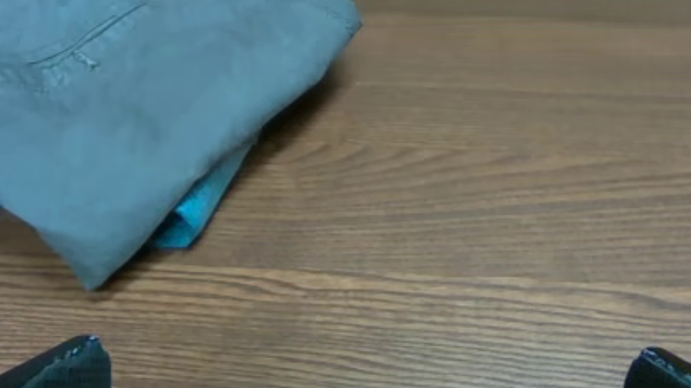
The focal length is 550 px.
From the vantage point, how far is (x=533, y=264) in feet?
1.019

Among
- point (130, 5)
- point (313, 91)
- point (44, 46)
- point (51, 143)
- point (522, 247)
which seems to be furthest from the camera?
point (313, 91)

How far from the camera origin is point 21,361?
0.881 feet

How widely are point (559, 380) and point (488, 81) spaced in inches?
11.16

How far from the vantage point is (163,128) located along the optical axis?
0.305m

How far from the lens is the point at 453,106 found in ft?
1.435

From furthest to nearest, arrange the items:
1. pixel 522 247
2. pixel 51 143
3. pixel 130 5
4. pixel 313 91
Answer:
pixel 313 91
pixel 130 5
pixel 522 247
pixel 51 143

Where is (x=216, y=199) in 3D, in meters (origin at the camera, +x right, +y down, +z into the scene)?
(-0.076, 0.003, 0.327)

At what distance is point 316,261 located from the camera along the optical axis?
0.315 meters

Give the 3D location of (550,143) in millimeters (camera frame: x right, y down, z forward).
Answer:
(153, -38, 399)

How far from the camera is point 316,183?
1.202 feet

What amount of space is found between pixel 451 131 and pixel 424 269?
0.459 feet

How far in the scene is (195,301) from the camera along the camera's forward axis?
295 mm

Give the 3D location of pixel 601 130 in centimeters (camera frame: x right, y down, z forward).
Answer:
(19.8, -5.0, 41.2)

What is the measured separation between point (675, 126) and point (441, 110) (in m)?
0.185

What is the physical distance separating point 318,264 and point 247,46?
15.4cm

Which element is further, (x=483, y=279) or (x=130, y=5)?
(x=130, y=5)

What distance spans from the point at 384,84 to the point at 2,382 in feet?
1.352

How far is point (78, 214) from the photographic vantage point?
0.271 metres

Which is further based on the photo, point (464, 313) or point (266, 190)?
point (266, 190)

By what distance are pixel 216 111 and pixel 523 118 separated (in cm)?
24.0

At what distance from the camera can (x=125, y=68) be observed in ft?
1.123

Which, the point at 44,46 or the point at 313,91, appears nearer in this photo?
the point at 44,46
